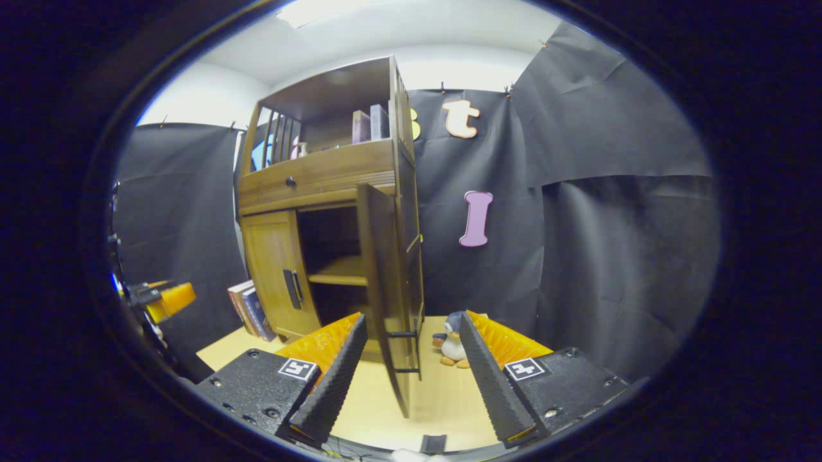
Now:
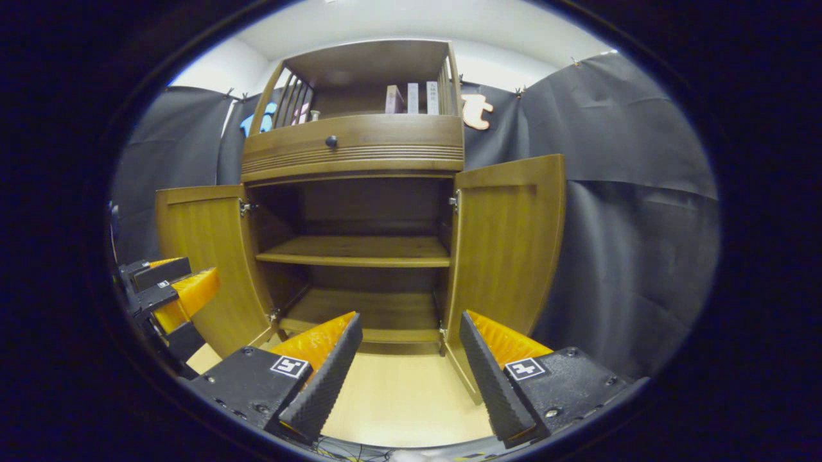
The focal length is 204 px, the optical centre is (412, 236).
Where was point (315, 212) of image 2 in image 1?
[314, 233]
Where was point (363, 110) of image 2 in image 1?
[340, 138]
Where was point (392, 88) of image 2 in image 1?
[357, 114]
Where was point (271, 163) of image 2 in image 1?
[256, 201]
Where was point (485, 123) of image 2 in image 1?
[472, 130]
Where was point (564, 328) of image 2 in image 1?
hidden
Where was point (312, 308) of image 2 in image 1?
hidden
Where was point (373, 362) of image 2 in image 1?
hidden
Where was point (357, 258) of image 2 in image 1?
[325, 276]
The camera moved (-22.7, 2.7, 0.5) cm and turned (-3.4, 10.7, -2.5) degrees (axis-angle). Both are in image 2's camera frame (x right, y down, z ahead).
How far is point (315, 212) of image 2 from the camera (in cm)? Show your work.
In image 1: (314, 233)
Lens distortion: too large to triangulate
Estimated depth ~ 81.9 cm
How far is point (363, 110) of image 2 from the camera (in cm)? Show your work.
In image 1: (340, 138)
Lens distortion: too large to triangulate
Estimated depth ~ 72.4 cm
